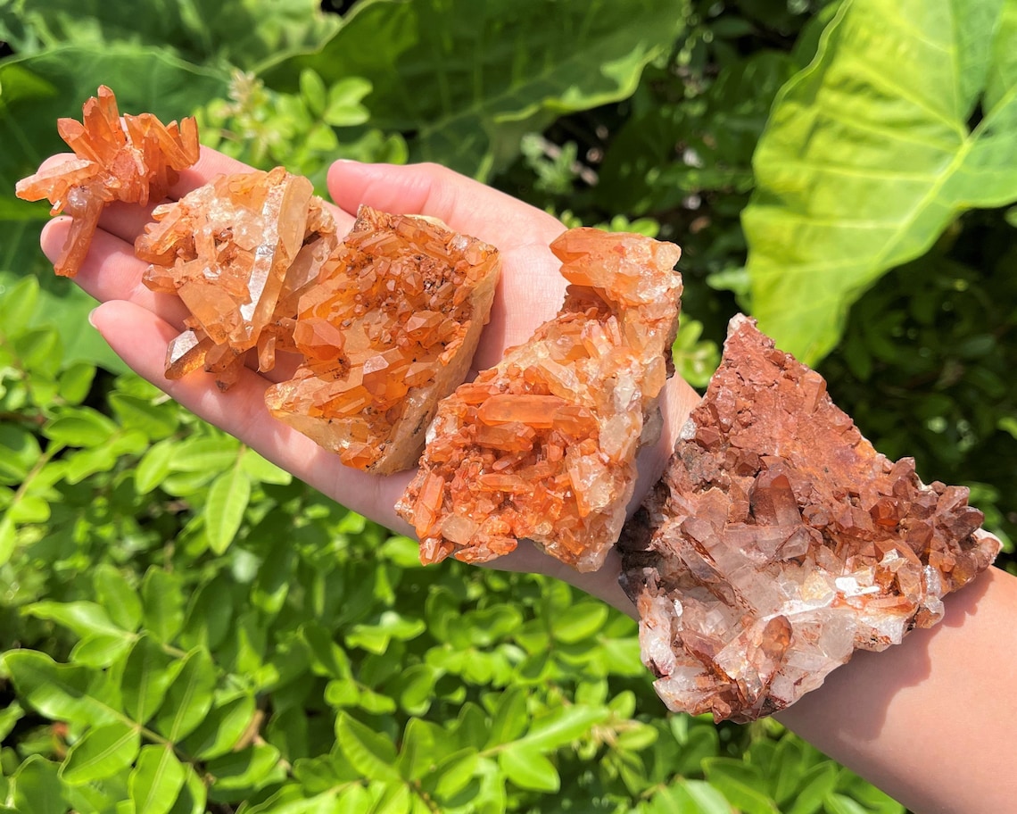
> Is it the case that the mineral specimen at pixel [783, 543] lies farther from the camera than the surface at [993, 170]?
no
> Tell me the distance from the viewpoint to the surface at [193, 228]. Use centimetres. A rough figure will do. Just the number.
32
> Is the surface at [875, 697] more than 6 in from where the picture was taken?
yes
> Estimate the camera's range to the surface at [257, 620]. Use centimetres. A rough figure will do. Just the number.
31
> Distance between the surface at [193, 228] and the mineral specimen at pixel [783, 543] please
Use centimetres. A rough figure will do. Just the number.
18
